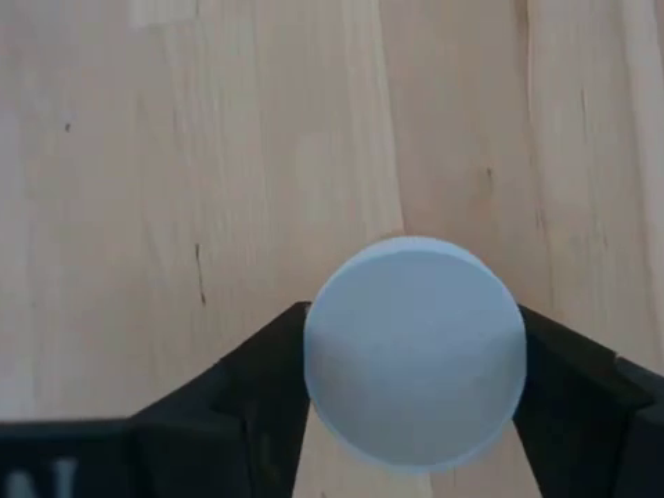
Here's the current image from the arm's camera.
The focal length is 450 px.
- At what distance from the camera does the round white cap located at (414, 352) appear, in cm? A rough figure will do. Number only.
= 9
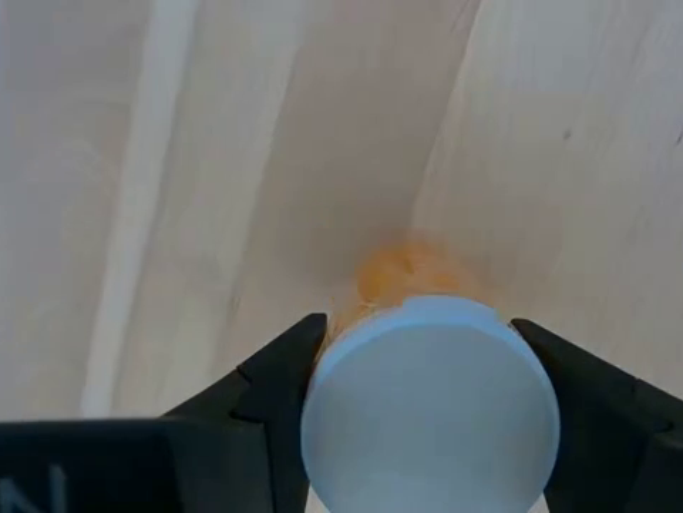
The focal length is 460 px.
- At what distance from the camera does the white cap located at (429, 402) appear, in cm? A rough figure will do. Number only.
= 8
